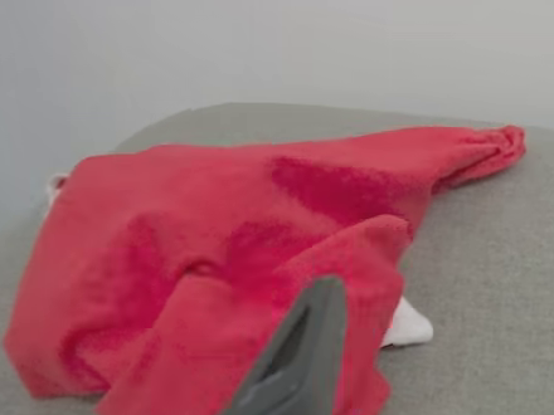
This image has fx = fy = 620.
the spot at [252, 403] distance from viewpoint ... 9 centimeters.
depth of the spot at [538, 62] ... 54 centimeters.
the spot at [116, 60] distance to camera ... 69 centimeters.
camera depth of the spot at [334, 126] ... 48 centimeters.
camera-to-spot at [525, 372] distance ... 24 centimeters.
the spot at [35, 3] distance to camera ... 69 centimeters.
